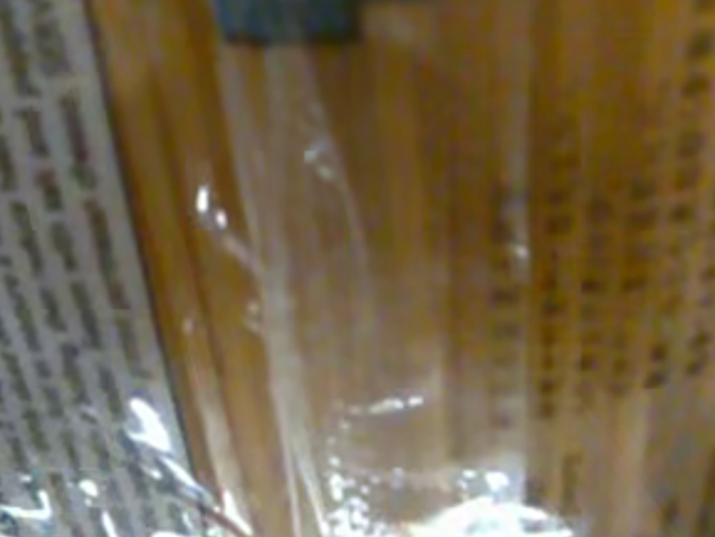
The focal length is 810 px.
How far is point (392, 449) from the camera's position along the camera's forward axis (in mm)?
54

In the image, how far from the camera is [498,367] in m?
0.051

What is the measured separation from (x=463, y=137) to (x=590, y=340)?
0.052 ft

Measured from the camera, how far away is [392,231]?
4.5cm

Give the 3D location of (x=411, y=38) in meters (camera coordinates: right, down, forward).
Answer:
(0.003, -0.011, 0.039)

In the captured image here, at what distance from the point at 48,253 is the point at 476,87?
2.5cm

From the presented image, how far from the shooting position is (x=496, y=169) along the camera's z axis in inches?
1.71

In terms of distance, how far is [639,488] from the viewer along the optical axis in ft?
0.195

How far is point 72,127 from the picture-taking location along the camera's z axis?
0.040m

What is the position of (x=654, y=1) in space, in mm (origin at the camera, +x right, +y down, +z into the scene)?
(14, -13, 39)

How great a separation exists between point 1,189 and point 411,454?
0.031 metres

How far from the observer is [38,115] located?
39mm

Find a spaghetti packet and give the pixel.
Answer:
[290, 201]

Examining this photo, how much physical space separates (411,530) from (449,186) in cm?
2.7

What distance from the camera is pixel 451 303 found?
0.157ft
